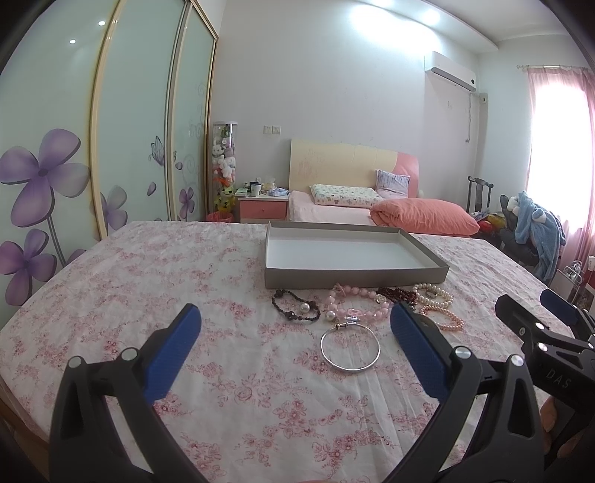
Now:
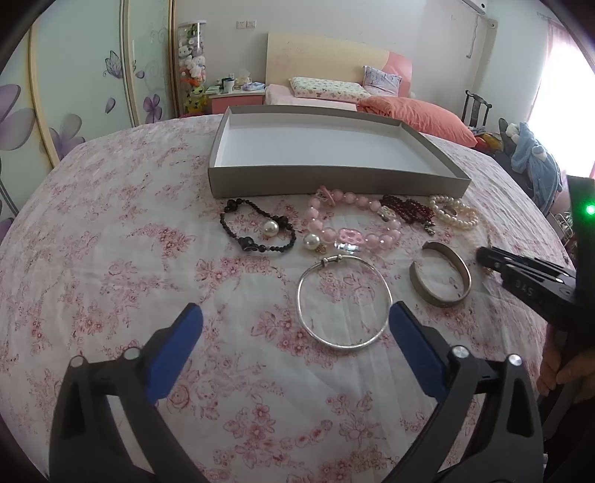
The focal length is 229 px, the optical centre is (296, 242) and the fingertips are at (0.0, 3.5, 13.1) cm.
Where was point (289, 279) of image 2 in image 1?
[316, 336]
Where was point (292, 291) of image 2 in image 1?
[318, 342]
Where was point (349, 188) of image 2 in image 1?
[355, 284]
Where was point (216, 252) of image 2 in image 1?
[271, 320]
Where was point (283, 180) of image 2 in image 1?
[312, 279]
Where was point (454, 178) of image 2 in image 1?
[437, 268]
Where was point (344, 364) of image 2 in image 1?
[349, 380]
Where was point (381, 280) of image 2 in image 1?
[374, 337]
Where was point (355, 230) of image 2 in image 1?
[358, 309]
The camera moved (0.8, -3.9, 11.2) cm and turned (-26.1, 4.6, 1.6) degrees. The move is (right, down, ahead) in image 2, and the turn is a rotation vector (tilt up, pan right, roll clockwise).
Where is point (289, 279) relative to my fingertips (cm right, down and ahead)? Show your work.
Same point in image 1: (316, 336)
Lens distortion: too large to triangulate
Depth by eye ≈ 16.0 cm
Right of the camera = (x − centre x) × depth ÷ focal length = (289 − 296) × 16.0 ÷ 229 = -0.5 cm
Down from the camera = (y − centre y) × depth ÷ focal length = (279 − 242) × 16.0 ÷ 229 = 2.6 cm
Offset = (right, down, depth) − fingertips = (-0.5, 2.6, 16.0) − (0.0, 3.5, 13.1) = (-0.5, -0.9, 2.9) cm
Would closing now pinch that exact spot? no
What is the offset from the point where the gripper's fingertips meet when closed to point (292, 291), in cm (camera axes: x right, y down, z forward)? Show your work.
Same point in image 1: (318, 342)
Lens distortion: too large to triangulate
Depth by eye ≈ 15.4 cm
Right of the camera = (x − centre x) × depth ÷ focal length = (292 − 296) × 15.4 ÷ 229 = -0.3 cm
Down from the camera = (y − centre y) × depth ÷ focal length = (291 − 242) × 15.4 ÷ 229 = 3.3 cm
Offset = (right, down, depth) − fingertips = (-0.3, 3.3, 15.4) − (0.0, 3.5, 13.1) = (-0.3, -0.2, 2.3) cm
Would closing now pinch that exact spot? no
